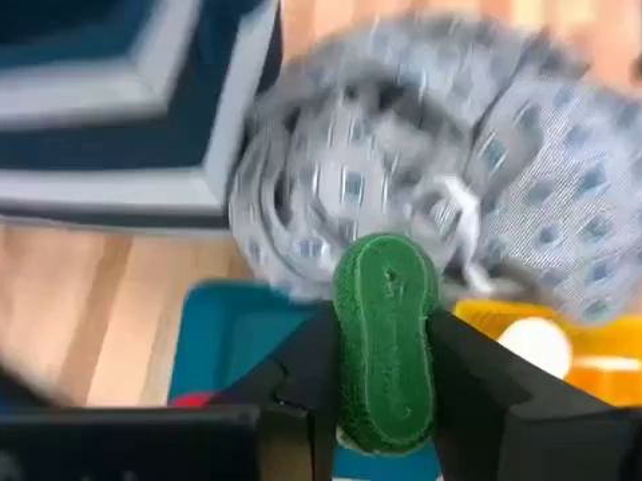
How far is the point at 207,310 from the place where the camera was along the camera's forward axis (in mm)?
338

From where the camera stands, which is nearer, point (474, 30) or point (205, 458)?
point (205, 458)

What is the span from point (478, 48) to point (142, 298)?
0.345 m

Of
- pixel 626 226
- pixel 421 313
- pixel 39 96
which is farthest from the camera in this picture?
pixel 626 226

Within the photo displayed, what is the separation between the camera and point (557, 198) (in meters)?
0.260

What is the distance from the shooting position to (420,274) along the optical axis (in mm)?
96

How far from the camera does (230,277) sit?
0.393 meters

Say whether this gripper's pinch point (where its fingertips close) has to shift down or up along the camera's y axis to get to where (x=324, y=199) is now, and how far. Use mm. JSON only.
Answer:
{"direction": "up", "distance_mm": 43}

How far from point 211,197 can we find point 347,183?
97 mm

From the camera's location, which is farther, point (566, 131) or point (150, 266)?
point (150, 266)

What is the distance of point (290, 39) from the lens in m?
0.488

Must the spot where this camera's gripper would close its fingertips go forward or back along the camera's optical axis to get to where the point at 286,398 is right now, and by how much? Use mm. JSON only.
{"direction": "back", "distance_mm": 49}

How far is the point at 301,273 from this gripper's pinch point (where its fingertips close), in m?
0.149

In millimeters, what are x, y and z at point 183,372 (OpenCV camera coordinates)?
(-99, 95, 316)

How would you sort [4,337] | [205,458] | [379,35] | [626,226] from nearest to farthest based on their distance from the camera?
[205,458]
[626,226]
[379,35]
[4,337]

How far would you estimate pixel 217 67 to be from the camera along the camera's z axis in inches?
9.76

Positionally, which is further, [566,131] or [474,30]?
[474,30]

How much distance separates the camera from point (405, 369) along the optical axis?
0.086 metres

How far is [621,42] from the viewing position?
1.483ft

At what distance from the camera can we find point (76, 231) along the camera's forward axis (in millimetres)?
424

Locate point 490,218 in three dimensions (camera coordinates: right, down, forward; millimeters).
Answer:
(110, -14, 275)

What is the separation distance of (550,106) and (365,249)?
0.233 meters

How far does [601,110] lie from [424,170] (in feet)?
0.385

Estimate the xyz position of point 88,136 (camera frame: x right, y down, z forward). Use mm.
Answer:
(-113, -50, 215)

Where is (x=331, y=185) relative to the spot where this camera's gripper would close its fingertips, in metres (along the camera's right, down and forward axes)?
(-0.010, -0.051, 0.130)

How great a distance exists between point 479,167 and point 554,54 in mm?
116

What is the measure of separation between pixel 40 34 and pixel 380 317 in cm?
15.7
